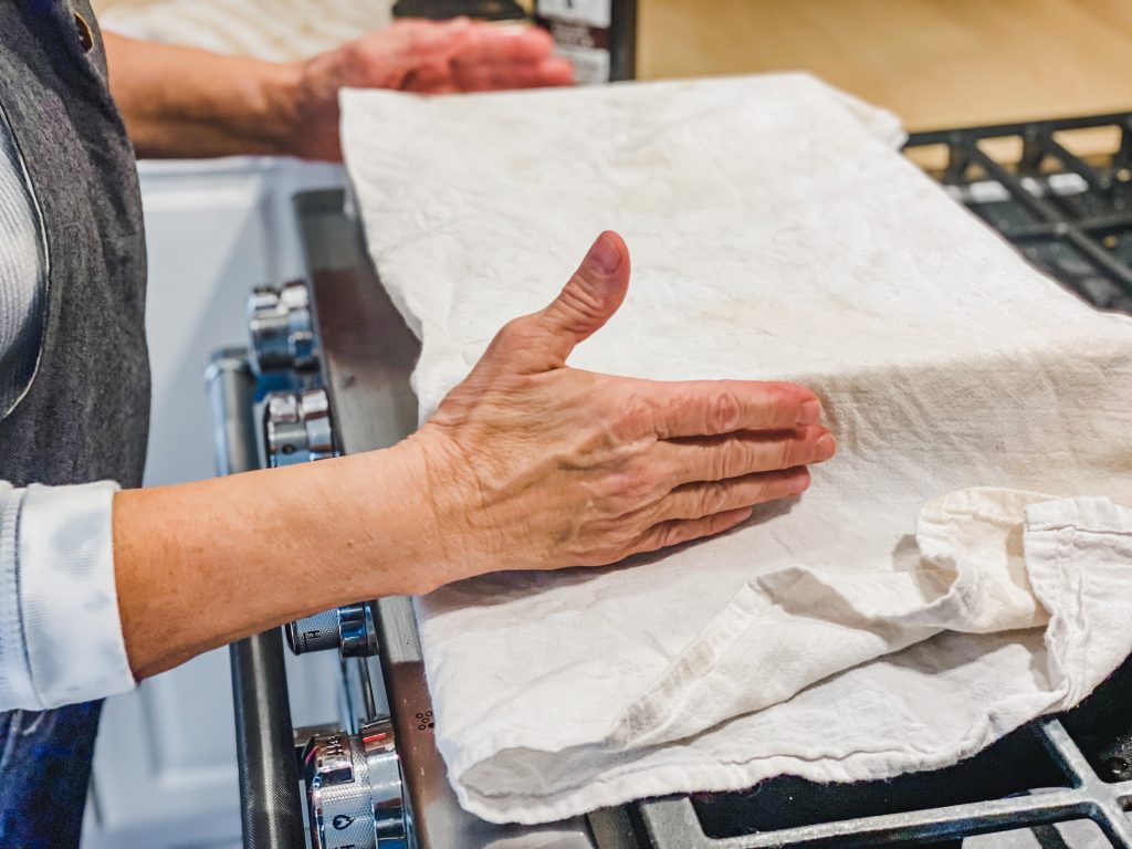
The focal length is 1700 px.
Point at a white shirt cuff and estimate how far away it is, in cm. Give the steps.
Location: (72, 595)
Opposite edges: (62, 488), (79, 701)
Size in the image = √((79 − 62)² + (701 − 488)²) = 214 px
Actual size ≈ 9.5 cm
Distance = focal length × actual size ÷ size in the image = 1700 × 9.5 ÷ 214 = 75.5 cm
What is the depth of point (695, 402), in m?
0.79
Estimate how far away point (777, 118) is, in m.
1.11
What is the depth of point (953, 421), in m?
0.83
